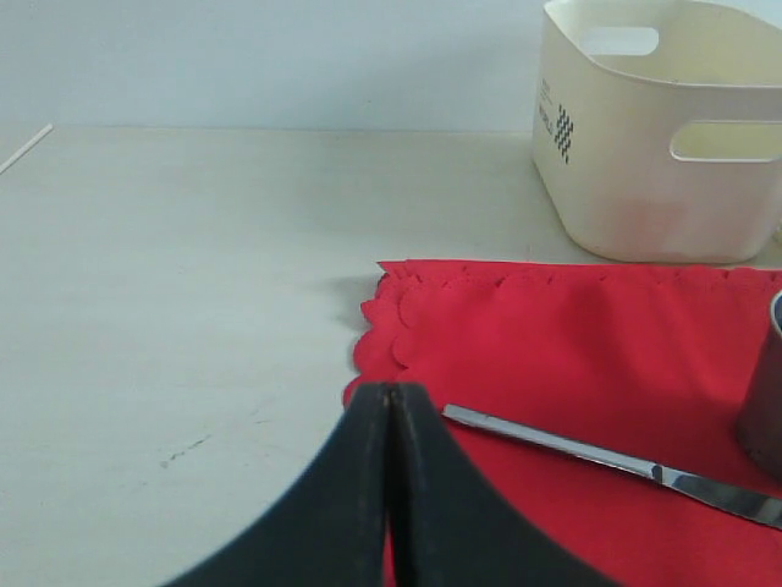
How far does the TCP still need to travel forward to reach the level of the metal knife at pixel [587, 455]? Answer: 15.1 centimeters.
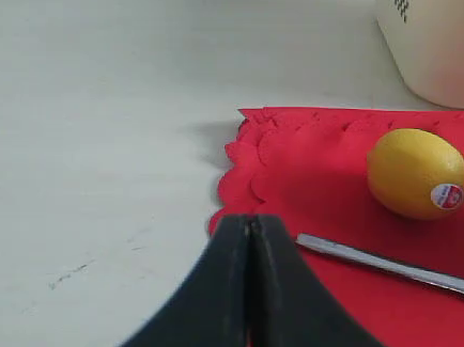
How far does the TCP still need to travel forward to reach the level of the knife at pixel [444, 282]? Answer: 15.2 centimeters.
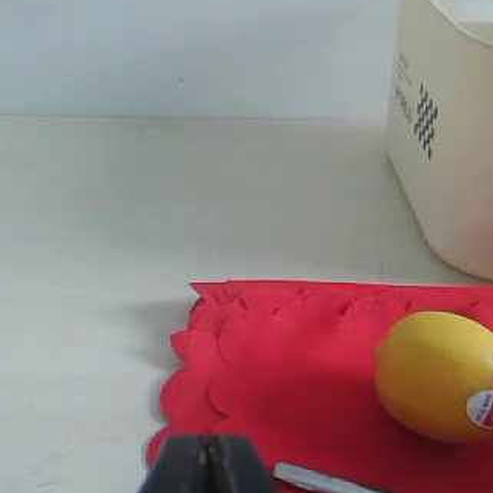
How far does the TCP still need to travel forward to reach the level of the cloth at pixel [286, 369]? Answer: 25.6 centimeters.
